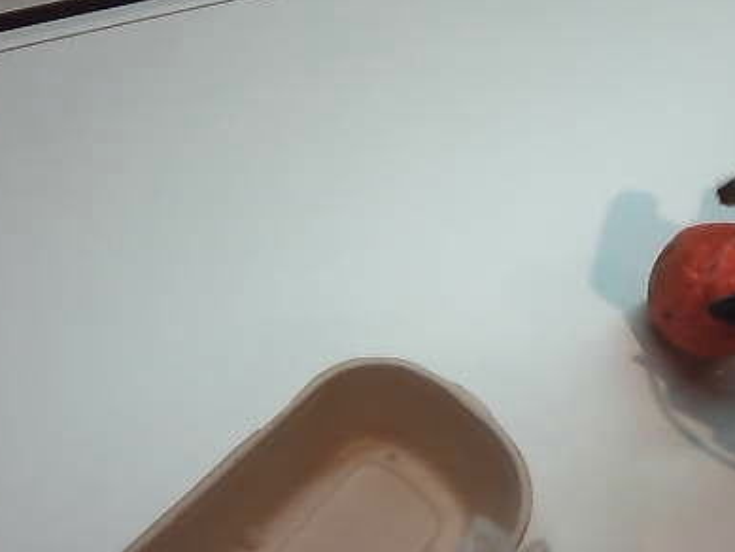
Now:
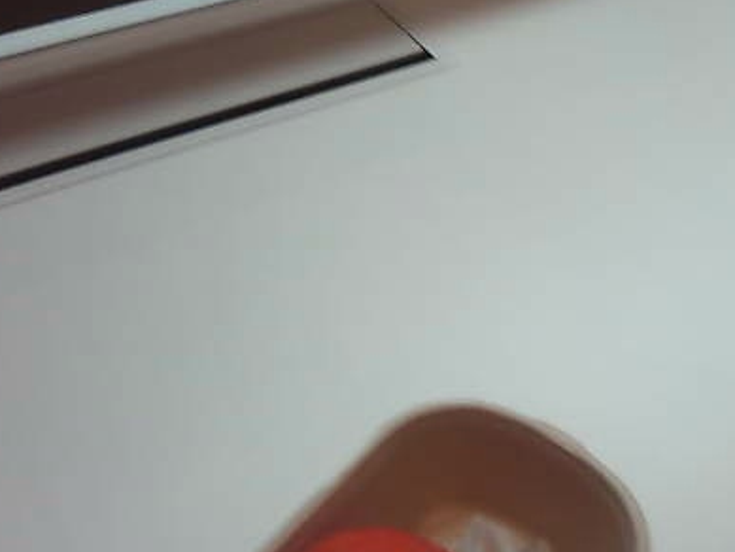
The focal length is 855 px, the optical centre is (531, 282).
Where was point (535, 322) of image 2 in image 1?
[462, 261]
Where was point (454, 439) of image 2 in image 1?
[376, 384]
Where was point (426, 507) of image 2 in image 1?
[344, 433]
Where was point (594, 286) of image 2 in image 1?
[521, 231]
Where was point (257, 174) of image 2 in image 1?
[210, 61]
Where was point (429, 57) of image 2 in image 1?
out of view
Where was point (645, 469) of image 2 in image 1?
[537, 415]
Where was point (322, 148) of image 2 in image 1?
[277, 40]
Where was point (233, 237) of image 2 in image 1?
[182, 130]
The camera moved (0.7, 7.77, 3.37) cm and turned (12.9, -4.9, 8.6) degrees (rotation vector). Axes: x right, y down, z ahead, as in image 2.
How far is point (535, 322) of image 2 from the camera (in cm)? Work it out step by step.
Same point in image 1: (462, 261)
Lens distortion: small
With the camera's turn undone = (462, 261) rotated by (-12.9, 4.9, -8.6) degrees = (547, 460)
Parallax in y = 460 - 322 = 138 px
Pixels from centre = 460 - 282 = 178 px
Depth = (focal length × move down - pixels from centre × move ahead) / parallax = (855 × 7.77 - 178 × 3.37) / 138 = (6643.35 - 599.86) / 138 = 6043.49 / 138 = 43.8 cm
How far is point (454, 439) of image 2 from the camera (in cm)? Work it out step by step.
Same point in image 1: (376, 384)
Lens distortion: small
With the camera's turn undone = (376, 384) rotated by (-12.9, 4.9, -8.6) degrees = (477, 603)
Parallax in y = 603 - 439 = 164 px
Pixels from centre = 603 - 282 = 321 px
Depth = (focal length × move down - pixels from centre × move ahead) / parallax = (855 × 7.77 - 321 × 3.37) / 164 = (6643.35 - 1081.77) / 164 = 5561.58 / 164 = 33.9 cm
